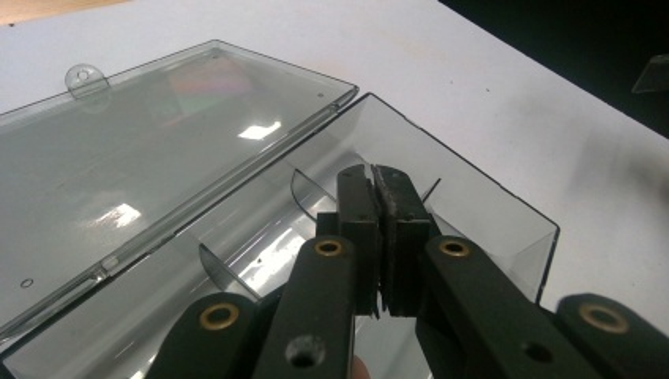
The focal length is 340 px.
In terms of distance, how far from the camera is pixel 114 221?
6.19 inches

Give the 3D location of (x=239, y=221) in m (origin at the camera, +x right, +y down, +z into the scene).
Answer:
(-0.048, 0.016, 0.174)

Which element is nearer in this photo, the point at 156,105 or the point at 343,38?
the point at 156,105

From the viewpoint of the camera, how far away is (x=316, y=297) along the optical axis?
61 millimetres

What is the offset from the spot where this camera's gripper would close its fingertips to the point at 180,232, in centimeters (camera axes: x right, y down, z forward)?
(-6.5, 1.4, 1.1)

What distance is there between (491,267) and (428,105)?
239mm

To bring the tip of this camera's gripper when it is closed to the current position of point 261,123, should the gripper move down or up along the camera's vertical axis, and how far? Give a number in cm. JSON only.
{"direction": "up", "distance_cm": 4.4}

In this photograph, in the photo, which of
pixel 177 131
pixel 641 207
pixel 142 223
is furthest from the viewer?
pixel 641 207

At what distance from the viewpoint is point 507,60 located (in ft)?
1.251

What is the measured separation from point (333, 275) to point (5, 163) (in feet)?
0.598

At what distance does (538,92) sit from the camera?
0.356 meters

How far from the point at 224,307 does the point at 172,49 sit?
0.234m

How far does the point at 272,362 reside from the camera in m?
0.048

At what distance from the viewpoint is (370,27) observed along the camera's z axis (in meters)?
0.338

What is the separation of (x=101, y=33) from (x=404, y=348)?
26.8cm

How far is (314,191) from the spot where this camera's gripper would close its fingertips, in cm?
8.7

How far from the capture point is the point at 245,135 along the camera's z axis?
210mm

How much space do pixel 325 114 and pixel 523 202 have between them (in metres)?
0.108

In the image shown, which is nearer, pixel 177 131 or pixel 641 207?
pixel 177 131

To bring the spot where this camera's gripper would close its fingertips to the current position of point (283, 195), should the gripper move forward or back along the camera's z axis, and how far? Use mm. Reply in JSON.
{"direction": "forward", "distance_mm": 79}

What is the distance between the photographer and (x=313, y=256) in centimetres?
7.2

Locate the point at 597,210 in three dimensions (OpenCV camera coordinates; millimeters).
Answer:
(204, 16, 263)

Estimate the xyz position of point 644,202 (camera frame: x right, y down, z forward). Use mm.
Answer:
(261, 11, 286)

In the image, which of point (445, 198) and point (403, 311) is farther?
point (445, 198)

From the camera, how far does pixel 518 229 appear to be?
18.2 centimetres

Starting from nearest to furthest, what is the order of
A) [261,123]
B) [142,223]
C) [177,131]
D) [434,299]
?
[434,299]
[142,223]
[177,131]
[261,123]

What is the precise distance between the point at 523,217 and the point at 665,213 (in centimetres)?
21.0
